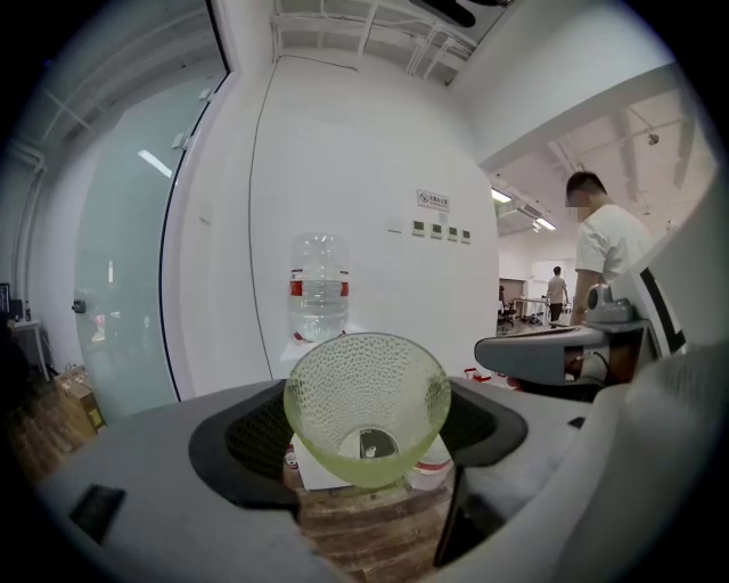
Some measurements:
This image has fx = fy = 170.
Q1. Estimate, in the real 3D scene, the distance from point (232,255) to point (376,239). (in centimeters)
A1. 78.2

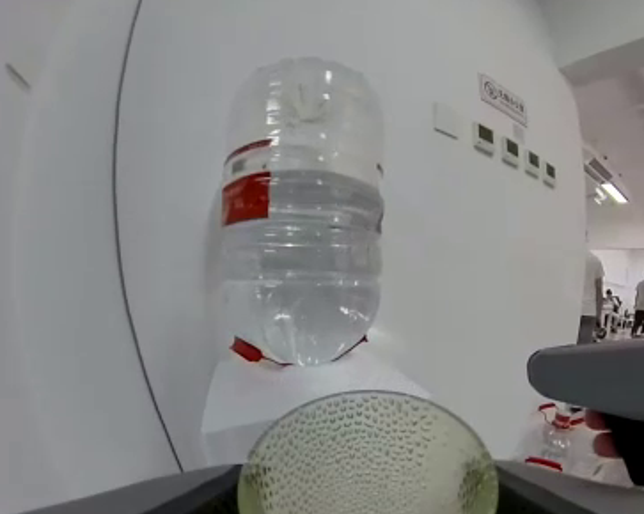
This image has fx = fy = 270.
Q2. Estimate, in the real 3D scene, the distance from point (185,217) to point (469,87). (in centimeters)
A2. 91.9

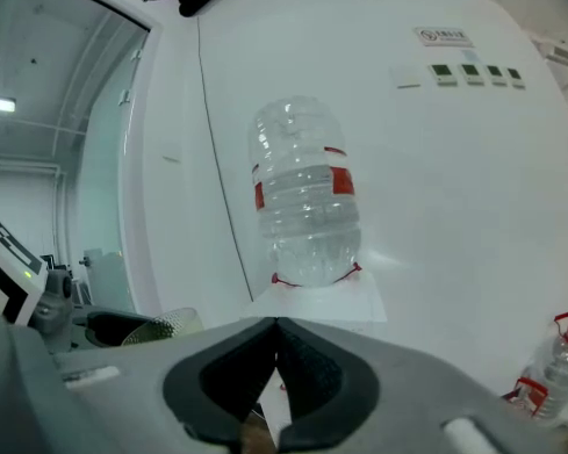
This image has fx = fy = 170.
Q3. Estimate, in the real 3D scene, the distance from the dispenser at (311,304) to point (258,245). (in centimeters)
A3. 35.6

